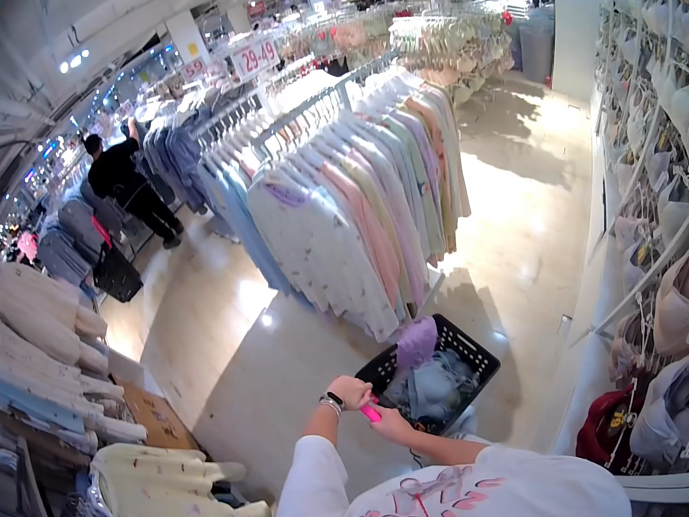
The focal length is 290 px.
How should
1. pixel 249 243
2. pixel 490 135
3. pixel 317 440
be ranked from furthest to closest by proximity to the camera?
pixel 490 135
pixel 249 243
pixel 317 440

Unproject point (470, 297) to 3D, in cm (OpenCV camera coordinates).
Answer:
(74.1, 23.0, 159.4)

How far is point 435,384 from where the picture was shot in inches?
42.79

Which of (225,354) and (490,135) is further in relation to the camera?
(490,135)

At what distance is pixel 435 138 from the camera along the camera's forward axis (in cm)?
93.3

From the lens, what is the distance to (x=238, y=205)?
3.183ft

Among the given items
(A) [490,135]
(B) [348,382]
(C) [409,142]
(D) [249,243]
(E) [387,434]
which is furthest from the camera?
(A) [490,135]

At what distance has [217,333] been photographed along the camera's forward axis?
6.356 feet

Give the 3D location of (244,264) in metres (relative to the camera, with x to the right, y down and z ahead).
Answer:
(-0.765, 0.043, 2.149)

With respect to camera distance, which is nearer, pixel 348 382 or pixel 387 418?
pixel 387 418

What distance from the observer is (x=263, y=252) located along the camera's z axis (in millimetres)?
1137

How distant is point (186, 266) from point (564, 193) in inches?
129.46

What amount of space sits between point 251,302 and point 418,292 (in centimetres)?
128.7

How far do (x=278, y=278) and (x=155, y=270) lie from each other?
2019mm

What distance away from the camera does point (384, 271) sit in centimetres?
91.8

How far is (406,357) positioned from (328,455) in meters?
0.78

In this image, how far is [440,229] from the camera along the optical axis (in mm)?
1133

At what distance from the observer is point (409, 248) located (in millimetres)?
963

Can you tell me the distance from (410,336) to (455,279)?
77.3 cm

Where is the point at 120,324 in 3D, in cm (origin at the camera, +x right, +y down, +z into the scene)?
(-215.1, 61.8, 211.4)

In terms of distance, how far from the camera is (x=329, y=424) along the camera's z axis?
52.8 cm

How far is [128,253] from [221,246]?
147.1cm

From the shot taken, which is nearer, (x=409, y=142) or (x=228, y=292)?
(x=409, y=142)
